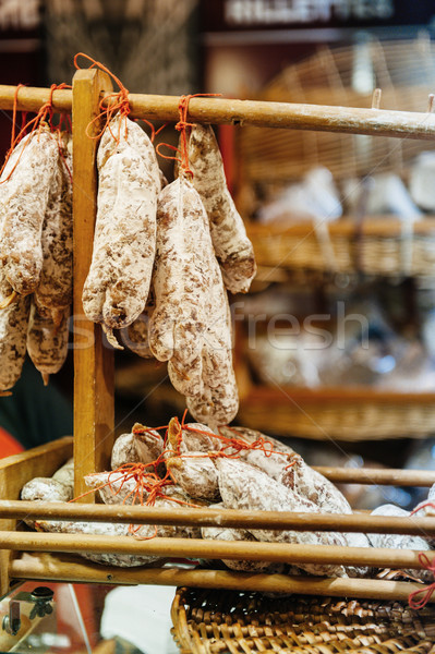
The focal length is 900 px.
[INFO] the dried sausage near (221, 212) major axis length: 8 in
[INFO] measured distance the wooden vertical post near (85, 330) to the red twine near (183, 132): 10 in
